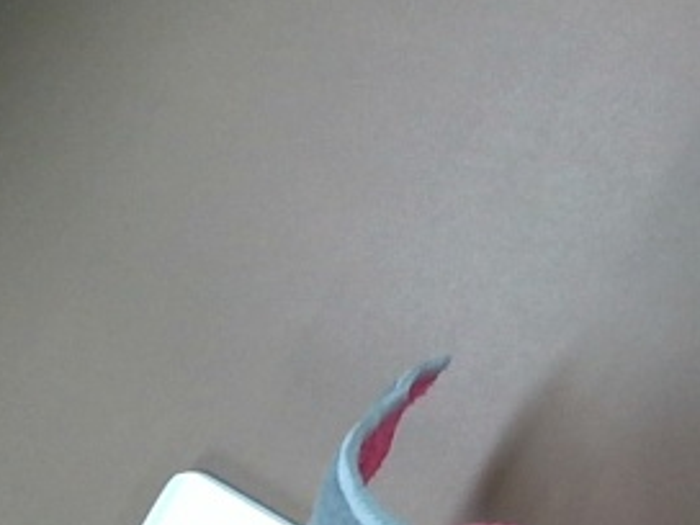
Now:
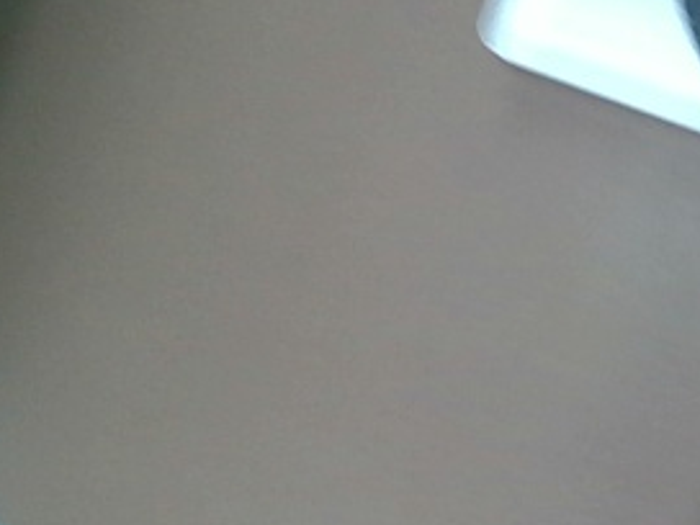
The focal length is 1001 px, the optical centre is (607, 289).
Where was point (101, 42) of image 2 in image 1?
out of view
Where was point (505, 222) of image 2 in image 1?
out of view
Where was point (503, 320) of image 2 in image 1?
out of view
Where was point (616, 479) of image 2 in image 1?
out of view
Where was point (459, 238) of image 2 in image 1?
out of view
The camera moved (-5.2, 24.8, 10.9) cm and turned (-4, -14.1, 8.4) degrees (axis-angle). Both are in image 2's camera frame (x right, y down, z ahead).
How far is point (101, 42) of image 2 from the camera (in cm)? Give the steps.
In image 1: out of view, so can't triangulate
Depth by eye ≈ 41.5 cm
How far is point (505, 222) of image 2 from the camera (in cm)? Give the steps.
In image 1: out of view, so can't triangulate
Depth by eye ≈ 37.3 cm
